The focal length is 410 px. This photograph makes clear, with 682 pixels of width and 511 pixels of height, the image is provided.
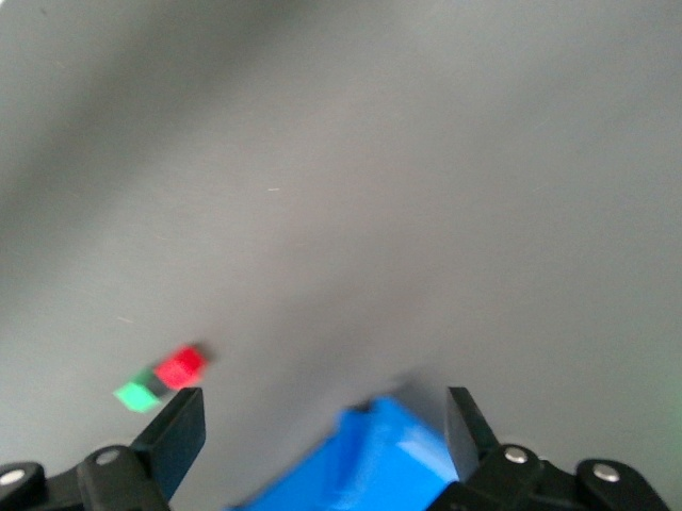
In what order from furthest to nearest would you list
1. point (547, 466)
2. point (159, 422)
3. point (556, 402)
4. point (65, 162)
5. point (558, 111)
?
1. point (556, 402)
2. point (65, 162)
3. point (558, 111)
4. point (159, 422)
5. point (547, 466)

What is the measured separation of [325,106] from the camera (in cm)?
42.1

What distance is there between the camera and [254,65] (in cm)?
40.8

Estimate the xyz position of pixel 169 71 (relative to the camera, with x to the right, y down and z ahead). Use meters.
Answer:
(-0.175, -0.187, 0.411)

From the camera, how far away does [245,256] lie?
19.06 inches

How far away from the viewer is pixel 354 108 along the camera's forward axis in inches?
16.59

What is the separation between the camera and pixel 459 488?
0.281 feet

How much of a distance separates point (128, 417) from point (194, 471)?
12.9 centimetres

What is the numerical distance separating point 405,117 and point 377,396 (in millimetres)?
356

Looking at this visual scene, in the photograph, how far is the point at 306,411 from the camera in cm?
56.7

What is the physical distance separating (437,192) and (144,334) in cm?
40.5

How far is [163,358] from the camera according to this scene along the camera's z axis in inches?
21.28

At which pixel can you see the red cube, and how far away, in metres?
(179,366), 0.521 metres

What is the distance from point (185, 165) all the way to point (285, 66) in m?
0.149

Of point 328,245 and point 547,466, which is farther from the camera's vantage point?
point 328,245

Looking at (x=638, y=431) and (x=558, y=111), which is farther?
(x=638, y=431)

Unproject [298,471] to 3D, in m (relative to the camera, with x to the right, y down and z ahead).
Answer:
(-0.064, 0.304, 0.582)

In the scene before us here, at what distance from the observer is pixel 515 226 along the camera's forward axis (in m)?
0.465
